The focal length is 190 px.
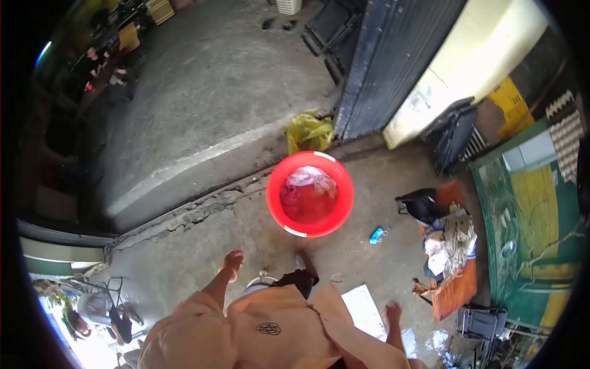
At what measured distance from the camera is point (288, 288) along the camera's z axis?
1.591ft

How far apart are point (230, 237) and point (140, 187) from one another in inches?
35.73

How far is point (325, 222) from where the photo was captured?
1.099 meters

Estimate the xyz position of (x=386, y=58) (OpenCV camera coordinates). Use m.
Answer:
(0.331, -0.493, 0.598)

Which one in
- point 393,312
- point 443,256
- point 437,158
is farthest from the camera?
point 437,158

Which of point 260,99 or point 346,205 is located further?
point 260,99

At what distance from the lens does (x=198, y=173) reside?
126.8 centimetres

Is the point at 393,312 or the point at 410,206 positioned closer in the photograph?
the point at 393,312

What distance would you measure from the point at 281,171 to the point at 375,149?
0.750 metres

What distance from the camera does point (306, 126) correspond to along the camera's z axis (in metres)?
1.288

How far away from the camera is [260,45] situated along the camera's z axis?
4.649ft

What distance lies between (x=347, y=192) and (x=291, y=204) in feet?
1.216

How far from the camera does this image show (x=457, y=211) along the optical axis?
33.92 inches

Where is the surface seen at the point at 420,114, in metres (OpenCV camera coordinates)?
(0.664, -0.377, 0.886)

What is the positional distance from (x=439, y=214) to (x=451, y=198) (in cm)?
16.9

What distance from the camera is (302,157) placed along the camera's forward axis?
123.3cm

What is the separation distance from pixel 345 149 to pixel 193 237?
1.339 metres

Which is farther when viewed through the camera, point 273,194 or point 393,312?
point 273,194

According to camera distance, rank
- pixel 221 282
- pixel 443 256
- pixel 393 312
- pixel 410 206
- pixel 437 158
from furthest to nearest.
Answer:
pixel 437 158, pixel 410 206, pixel 443 256, pixel 393 312, pixel 221 282

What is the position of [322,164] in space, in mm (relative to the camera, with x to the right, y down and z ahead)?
(117, -106, 1236)

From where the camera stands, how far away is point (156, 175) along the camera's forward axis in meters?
1.166

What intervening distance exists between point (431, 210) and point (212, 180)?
56.77 inches

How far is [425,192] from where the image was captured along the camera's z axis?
3.049ft
